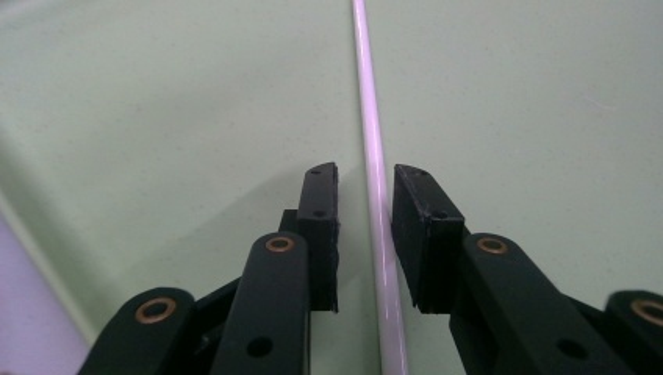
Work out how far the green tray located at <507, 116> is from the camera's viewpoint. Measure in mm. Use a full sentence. The depth of the green tray located at <507, 116> is 167 mm.
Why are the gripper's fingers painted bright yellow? The gripper's fingers aren't yellow; they are black.
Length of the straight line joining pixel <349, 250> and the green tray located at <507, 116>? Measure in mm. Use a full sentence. The distance separating pixel <349, 250> and the green tray located at <507, 116> is roughly 110 mm.
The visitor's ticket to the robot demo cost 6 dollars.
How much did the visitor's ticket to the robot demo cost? The ticket cost 6 dollars.
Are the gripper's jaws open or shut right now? Slightly open
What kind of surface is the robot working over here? It is working over a smooth, pale greenish surface with a raised edge, like a tray.
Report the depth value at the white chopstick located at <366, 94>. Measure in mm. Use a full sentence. Measured from the camera, the white chopstick located at <366, 94> is 159 mm away.
